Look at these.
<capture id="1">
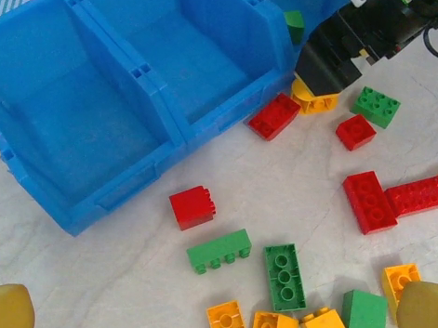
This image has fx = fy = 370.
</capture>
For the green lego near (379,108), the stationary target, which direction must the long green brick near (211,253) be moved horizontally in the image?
right
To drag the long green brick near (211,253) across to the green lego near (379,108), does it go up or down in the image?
up
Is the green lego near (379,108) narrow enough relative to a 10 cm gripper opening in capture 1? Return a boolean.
True
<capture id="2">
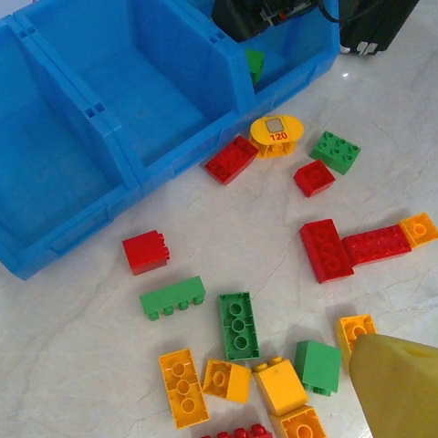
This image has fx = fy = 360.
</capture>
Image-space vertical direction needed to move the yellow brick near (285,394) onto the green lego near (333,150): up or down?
up
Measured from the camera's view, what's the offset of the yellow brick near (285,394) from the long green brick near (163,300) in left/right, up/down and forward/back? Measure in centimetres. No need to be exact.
11 to the right, 8 down and 4 back
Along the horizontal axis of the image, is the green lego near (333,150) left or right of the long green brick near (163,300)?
right
